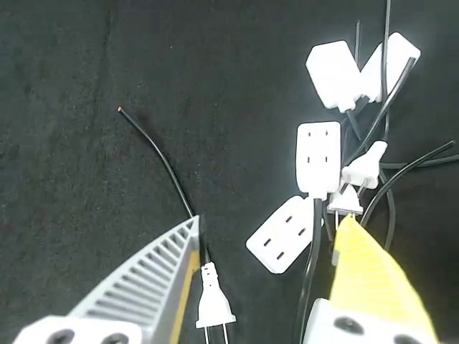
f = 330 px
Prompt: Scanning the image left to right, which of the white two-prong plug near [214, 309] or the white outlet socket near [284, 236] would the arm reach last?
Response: the white outlet socket

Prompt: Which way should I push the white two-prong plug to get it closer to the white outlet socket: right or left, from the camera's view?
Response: right

